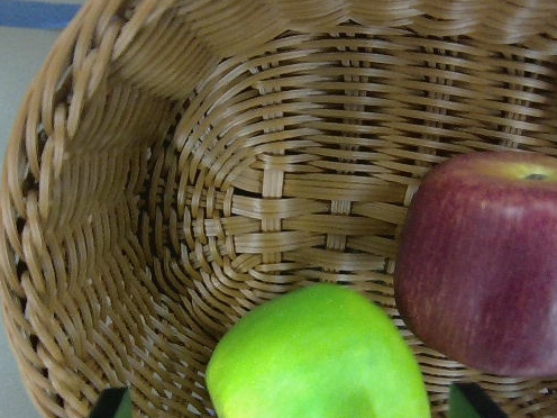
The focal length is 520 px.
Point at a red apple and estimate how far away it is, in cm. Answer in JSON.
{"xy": [499, 279], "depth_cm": 16.8}
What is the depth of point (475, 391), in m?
0.14
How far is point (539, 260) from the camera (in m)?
0.16
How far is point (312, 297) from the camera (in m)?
0.19
